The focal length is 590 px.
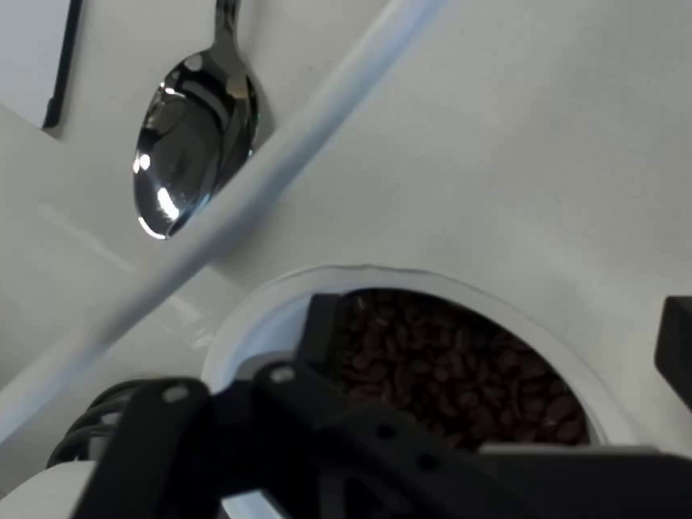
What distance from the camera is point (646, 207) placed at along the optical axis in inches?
7.22

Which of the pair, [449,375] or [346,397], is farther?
[449,375]

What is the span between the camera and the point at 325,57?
0.213 m

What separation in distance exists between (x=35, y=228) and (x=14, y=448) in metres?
0.157

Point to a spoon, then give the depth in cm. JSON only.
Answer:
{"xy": [194, 135], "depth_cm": 22.3}

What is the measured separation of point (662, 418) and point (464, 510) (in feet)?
0.534

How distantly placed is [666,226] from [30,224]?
286 millimetres

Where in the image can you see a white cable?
(252,192)

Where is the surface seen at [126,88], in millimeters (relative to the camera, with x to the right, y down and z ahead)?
(-91, -72, 255)

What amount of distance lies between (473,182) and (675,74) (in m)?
0.070

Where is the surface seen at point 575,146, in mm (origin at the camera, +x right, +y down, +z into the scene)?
(74, -37, 187)

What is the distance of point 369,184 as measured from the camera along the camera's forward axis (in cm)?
22.2

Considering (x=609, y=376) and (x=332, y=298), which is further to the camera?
(x=609, y=376)

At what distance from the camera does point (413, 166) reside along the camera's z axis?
0.213 metres

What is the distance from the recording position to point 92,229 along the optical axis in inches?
11.39

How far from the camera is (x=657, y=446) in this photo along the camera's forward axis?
206 millimetres

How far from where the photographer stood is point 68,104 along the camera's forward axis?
271 millimetres

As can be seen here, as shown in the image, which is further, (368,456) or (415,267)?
(415,267)

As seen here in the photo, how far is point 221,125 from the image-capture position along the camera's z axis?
22.0 cm
